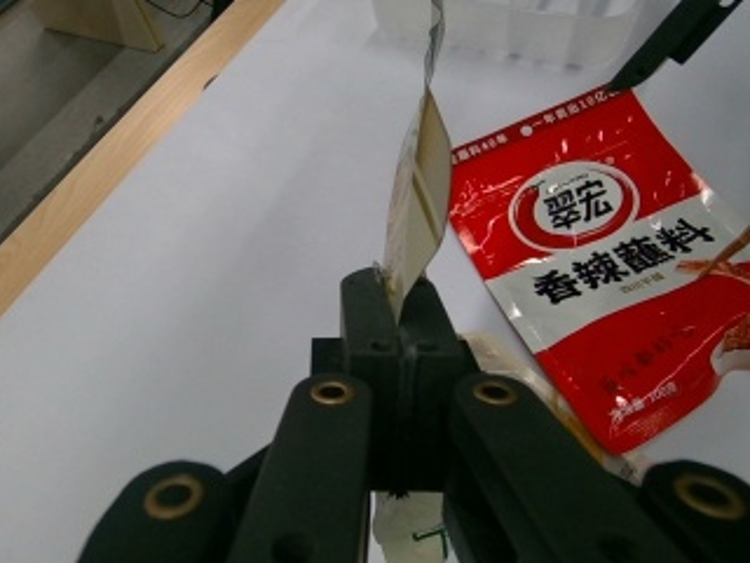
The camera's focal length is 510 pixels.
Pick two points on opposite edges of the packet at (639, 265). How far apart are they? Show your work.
Real span ~ 20.5 cm
Opposite edges: (535, 116), (719, 380)
Span in the image = sqrt((719 - 535)**2 + (380 - 116)**2) = 322 px
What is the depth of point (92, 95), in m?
1.57
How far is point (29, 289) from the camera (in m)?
0.40
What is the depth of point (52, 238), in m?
0.45
